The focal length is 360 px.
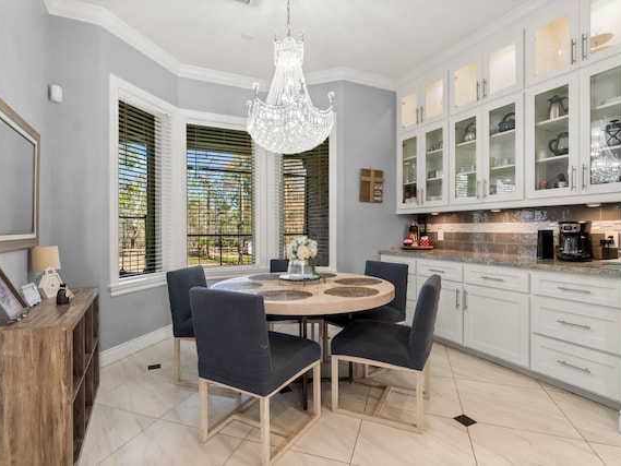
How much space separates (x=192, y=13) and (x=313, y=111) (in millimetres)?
1351

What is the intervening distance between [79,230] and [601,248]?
13.4 feet

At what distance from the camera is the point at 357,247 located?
163 inches

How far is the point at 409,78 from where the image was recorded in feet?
13.5

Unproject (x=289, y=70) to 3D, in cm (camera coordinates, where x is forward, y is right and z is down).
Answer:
(268, -15, -120)

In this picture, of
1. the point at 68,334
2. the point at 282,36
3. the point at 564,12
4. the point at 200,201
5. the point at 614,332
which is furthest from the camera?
the point at 200,201

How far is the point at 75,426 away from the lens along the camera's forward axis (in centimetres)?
186

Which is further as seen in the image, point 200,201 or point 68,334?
point 200,201

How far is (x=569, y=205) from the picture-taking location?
304 centimetres

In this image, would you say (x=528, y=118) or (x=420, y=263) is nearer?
(x=528, y=118)

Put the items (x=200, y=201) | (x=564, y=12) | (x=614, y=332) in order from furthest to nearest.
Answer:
(x=200, y=201), (x=564, y=12), (x=614, y=332)

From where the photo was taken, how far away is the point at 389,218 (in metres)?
4.34

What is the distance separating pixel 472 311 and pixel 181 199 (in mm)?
3020

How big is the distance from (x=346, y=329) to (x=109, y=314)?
81.5 inches

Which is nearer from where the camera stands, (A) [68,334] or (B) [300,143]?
(A) [68,334]

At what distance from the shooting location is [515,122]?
309cm

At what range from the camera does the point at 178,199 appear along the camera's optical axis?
3.81 metres

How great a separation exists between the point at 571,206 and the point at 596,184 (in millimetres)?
511

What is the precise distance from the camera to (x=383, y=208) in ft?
14.1

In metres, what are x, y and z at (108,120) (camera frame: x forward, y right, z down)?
(3.00, -1.68, -0.94)

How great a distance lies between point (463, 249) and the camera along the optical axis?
398 cm

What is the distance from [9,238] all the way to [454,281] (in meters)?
3.28

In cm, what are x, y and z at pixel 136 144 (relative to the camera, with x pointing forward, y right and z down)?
(342, -164, -84)
